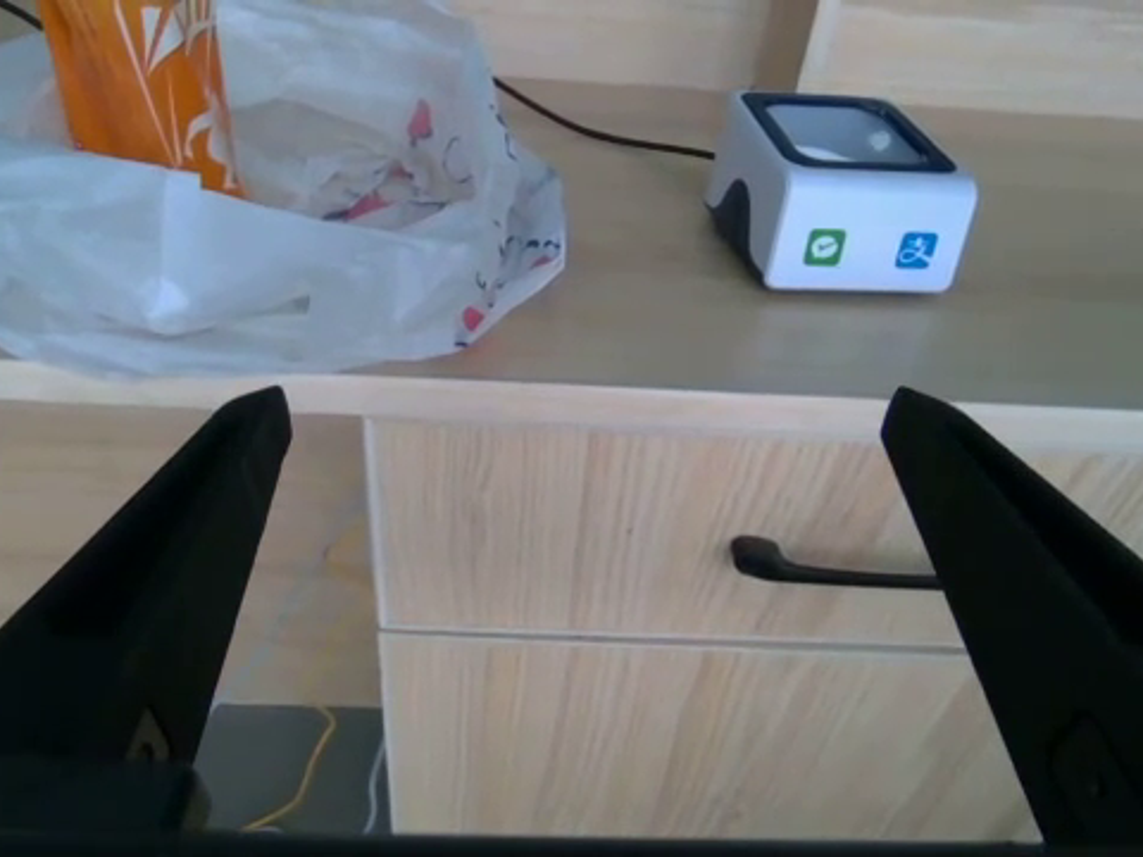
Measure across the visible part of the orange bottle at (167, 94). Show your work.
True size ≈ 5.7 cm
Edge pixels: (68, 109), (223, 86)
Size in pixels = √((223 − 68)² + (109 − 86)²) = 157 px
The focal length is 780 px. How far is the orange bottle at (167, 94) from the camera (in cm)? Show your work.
Distance from the camera = focal length × true size / size in pixels = 780 × 5.7 / 157 = 28.3 cm
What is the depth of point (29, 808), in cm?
6.0
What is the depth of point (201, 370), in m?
0.263
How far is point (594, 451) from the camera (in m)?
0.310
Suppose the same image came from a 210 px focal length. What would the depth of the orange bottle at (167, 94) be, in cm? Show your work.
Distance from the camera = focal length × true size / size in pixels = 210 × 5.7 / 157 = 7.6 cm
